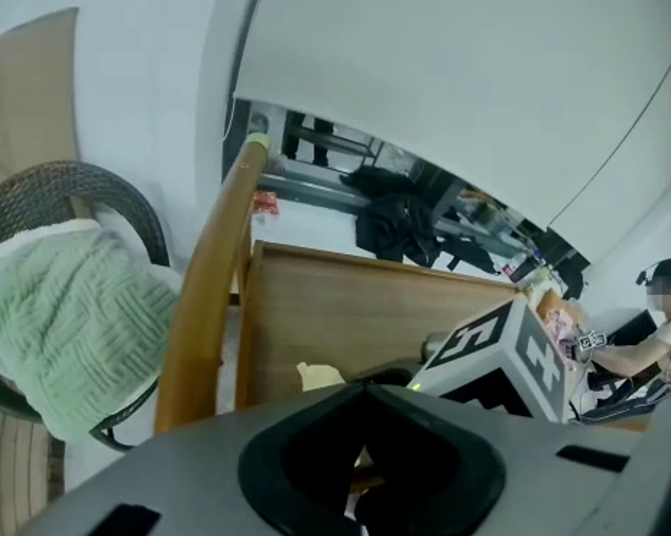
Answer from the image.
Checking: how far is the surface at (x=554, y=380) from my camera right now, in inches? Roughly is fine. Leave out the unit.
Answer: 3
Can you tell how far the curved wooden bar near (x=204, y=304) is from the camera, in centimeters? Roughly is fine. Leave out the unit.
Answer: 10
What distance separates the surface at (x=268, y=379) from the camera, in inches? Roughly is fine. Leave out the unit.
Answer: 8
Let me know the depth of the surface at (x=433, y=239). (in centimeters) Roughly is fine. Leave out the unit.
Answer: 99
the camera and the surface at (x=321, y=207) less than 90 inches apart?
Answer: Yep
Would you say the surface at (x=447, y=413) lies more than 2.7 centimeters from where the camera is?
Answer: Yep
